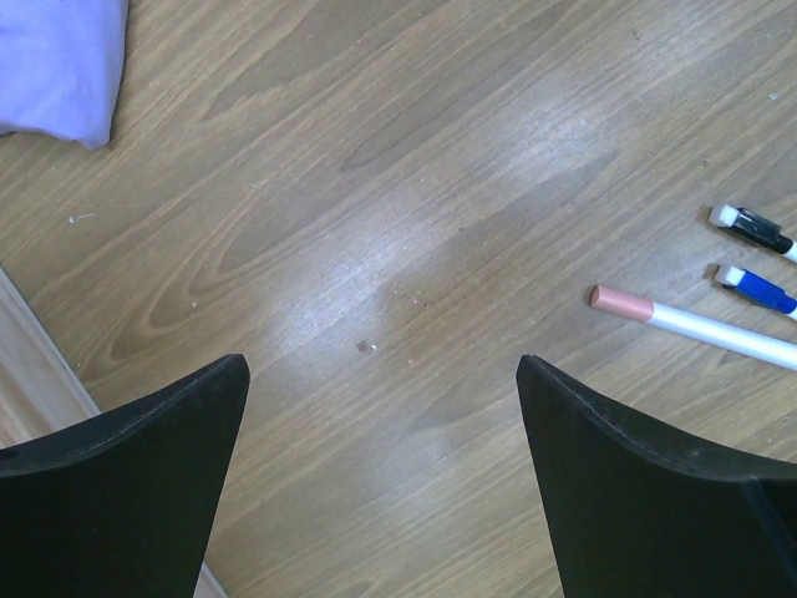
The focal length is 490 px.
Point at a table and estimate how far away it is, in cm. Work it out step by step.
Pixel: (374, 187)
Edges: (26, 298), (735, 298)
Span in the image = 735 - 26 = 709 px
Actual span: about 42.6 cm
Distance = focal length * actual span / span in the image = 490 * 42.6 / 709 = 29.4 cm
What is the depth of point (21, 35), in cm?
25.0
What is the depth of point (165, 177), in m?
0.291
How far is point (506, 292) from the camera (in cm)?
27.7
